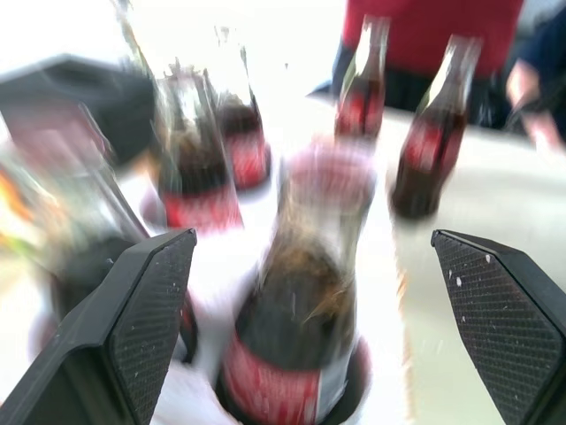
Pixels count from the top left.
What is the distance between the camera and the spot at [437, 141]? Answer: Around 342 millimetres
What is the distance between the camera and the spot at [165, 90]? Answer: Around 182 millimetres
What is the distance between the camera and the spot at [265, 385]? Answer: Around 130 millimetres
